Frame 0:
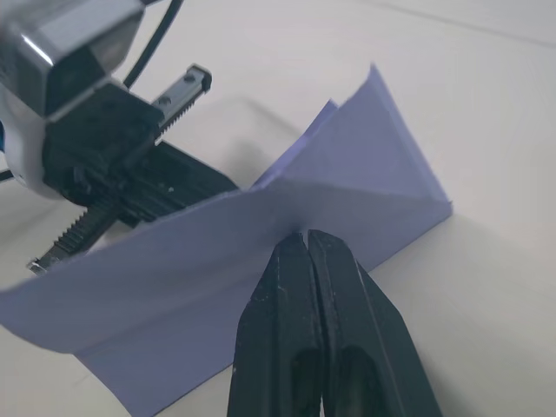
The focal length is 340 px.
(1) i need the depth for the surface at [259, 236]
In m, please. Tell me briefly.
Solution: 0.089 m.
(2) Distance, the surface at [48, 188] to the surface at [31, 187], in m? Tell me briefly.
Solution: It comes to 0.006 m.
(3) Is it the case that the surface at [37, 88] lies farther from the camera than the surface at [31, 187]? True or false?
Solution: False
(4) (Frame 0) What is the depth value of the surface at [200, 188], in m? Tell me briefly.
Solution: Depth: 0.146 m.
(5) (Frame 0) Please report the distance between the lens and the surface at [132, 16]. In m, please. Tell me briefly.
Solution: I'd estimate 0.110 m.
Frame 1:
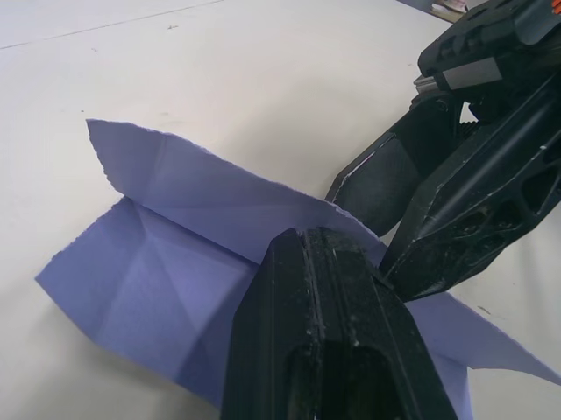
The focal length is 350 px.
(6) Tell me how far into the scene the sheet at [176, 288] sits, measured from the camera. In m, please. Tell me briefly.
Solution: I'd estimate 0.101 m.
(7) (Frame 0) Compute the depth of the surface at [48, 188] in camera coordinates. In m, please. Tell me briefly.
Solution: I'd say 0.143 m.
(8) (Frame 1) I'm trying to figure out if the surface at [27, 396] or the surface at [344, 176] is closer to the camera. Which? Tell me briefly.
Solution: That would be the surface at [27, 396].
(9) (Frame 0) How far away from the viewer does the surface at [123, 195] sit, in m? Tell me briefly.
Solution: The surface at [123, 195] sits about 0.139 m away.
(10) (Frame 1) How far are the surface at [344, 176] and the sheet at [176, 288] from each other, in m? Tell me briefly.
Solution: I'd say 0.065 m.
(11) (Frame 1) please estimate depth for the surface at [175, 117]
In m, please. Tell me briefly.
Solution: Maybe 0.200 m.
